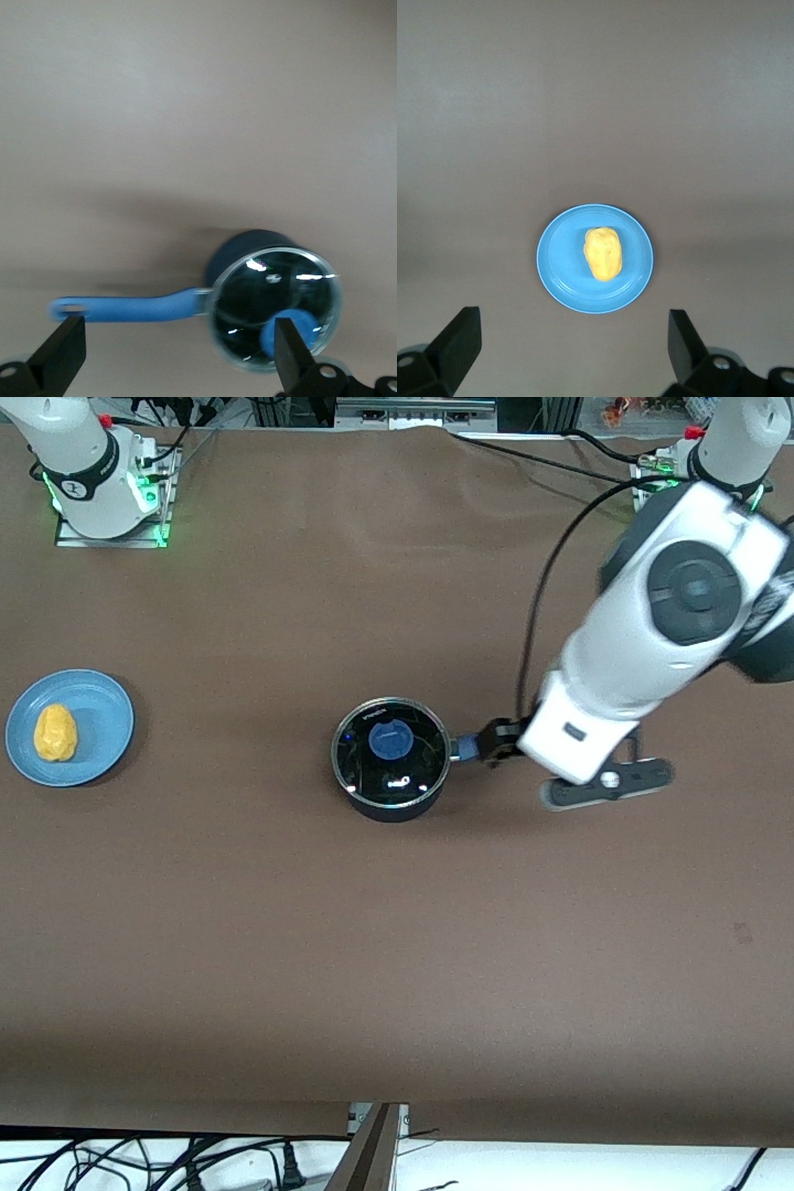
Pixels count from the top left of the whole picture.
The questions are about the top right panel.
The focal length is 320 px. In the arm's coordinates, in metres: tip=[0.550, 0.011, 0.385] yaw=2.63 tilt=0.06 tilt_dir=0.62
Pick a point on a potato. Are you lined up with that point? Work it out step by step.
Potato: at (603, 252)
Where the gripper would land: (595, 195)
Offset right in the picture ≈ 0.012 m
Offset up in the picture ≈ -0.081 m
Picture right, in the arm's axes = (cos(yaw), sin(yaw)) = (cos(2.63), sin(2.63)) = (-0.872, 0.490)
Picture up, in the arm's axes = (-sin(yaw), cos(yaw)) = (-0.490, -0.872)
Move = offset right × picture right + offset up × picture up = 0.012 × (-0.872, 0.490) + (-0.081) × (-0.490, -0.872) = (0.029, 0.077) m
New position = tip + move = (0.550, 0.011) + (0.029, 0.077) = (0.579, 0.088) m
Distance to move = √(0.029² + 0.077²) = 0.082 m
Lined up (within 0.02 m)? 0.082 ≥ 0.02, so no
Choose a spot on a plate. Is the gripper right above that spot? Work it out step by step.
Plate: at (563, 268)
Where the gripper would land: (595, 195)
Offset right in the picture ≈ -0.058 m
Offset up in the picture ≈ -0.128 m
Picture right, in the arm's axes = (cos(yaw), sin(yaw)) = (cos(2.63), sin(2.63)) = (-0.872, 0.490)
Picture up, in the arm's axes = (-sin(yaw), cos(yaw)) = (-0.490, -0.872)
Move = offset right × picture right + offset up × picture up = -0.058 × (-0.872, 0.490) + (-0.128) × (-0.490, -0.872) = (0.113, 0.083) m
New position = tip + move = (0.550, 0.011) + (0.113, 0.083) = (0.663, 0.094) m
Distance to move = √(0.113² + 0.083²) = 0.140 m
Lined up (within 0.02 m)? 0.140 ≥ 0.02, so no
